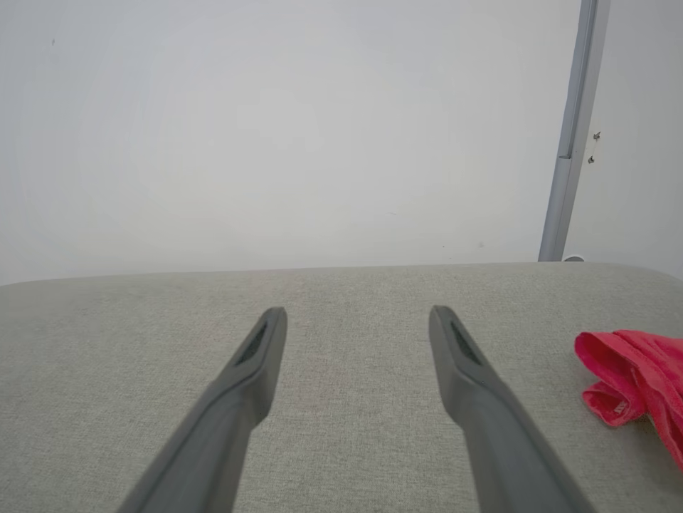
Query: Would you say the spot at (541, 92) or the spot at (575, 201) is farther from the camera?
Result: spot at (575, 201)
Query: please estimate depth for the spot at (66, 56)
Use meters. Number only.
Result: 0.530
Query: how far away is the spot at (406, 97) from the camera in this shot
Use meters. Number only.
Result: 0.530
Query: depth of the spot at (396, 257)
Use meters. Number only.
Result: 0.656
Query: The spot at (564, 79) is how far from the camera (meters)? Number only.
Result: 0.501
Query: I want to know how far the spot at (556, 83) is from the camera. Use meters. Number only.
Result: 0.504
